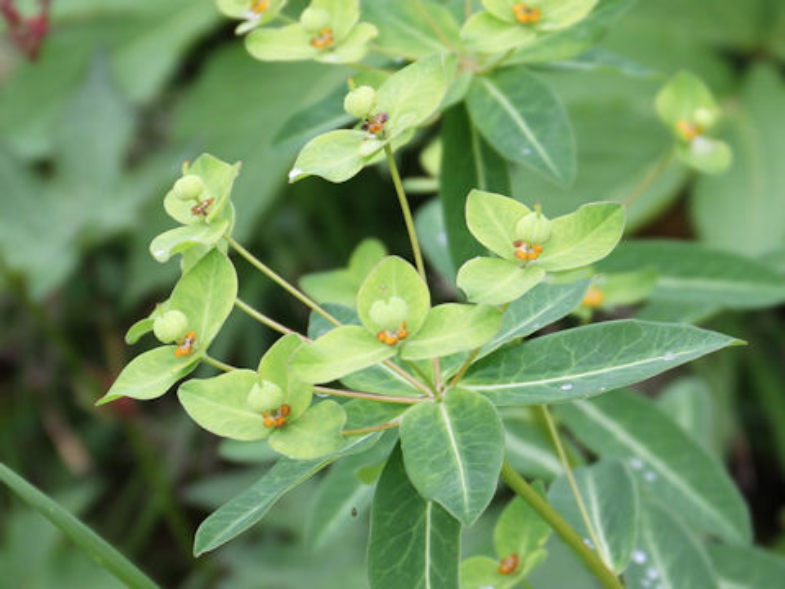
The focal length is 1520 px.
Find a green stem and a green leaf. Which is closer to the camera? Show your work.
Green stem: at (569, 475), depth ≈ 31.0 cm
Green leaf: at (589, 362), depth ≈ 27.5 cm
Depths: 27.5 < 31.0
Closer to the camera: green leaf
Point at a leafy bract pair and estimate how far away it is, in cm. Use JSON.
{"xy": [394, 326], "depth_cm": 25.4}
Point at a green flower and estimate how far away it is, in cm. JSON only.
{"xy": [532, 244], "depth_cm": 26.6}
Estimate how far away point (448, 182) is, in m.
0.349
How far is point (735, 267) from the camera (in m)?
0.385
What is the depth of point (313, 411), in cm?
26.3
